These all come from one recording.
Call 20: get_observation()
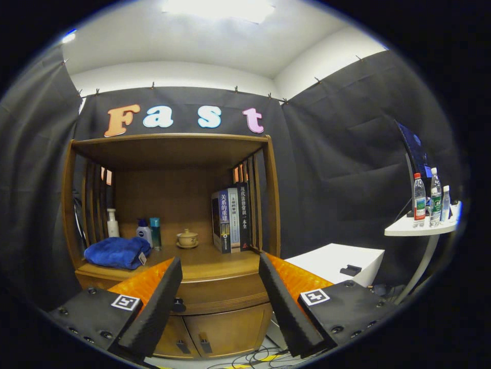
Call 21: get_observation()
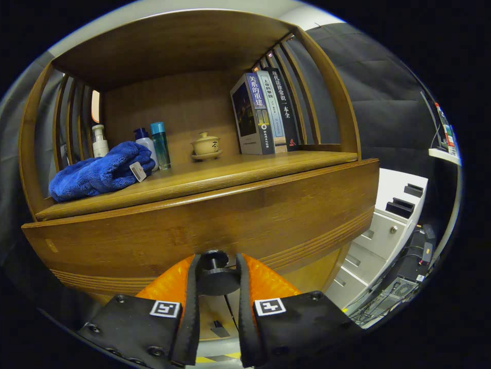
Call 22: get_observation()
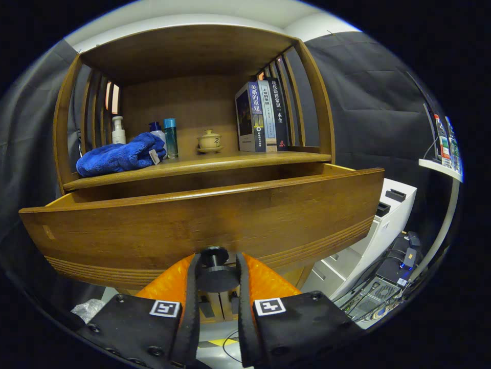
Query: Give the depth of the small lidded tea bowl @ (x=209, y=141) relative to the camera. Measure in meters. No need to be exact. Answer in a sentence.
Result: Its depth is about 0.53m.
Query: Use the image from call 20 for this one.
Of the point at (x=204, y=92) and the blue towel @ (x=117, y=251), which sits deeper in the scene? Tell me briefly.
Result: Probably the point at (x=204, y=92).
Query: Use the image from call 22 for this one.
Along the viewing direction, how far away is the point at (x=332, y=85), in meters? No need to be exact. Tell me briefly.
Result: Estimated at 1.04m.
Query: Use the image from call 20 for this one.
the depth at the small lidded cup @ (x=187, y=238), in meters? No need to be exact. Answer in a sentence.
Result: Its depth is about 0.60m.
